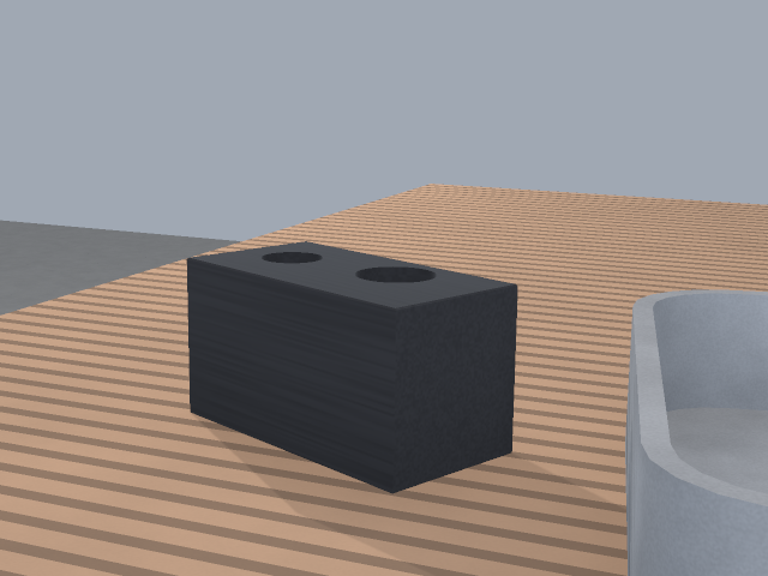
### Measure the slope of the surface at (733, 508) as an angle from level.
90 deg

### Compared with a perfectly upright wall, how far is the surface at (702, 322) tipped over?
0 deg

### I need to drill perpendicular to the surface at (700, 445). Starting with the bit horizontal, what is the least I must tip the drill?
90 deg

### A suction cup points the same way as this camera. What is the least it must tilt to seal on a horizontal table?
78 deg

